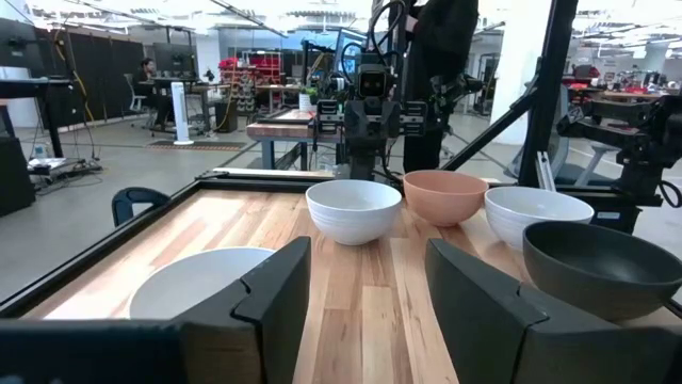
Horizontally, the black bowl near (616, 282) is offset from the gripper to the right.
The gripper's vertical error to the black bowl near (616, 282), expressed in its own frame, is 14 cm down.
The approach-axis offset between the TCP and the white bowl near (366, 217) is 34 cm.
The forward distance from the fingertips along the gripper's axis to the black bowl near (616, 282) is 19 cm.
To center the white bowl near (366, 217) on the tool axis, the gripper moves 2 cm right and 14 cm down.
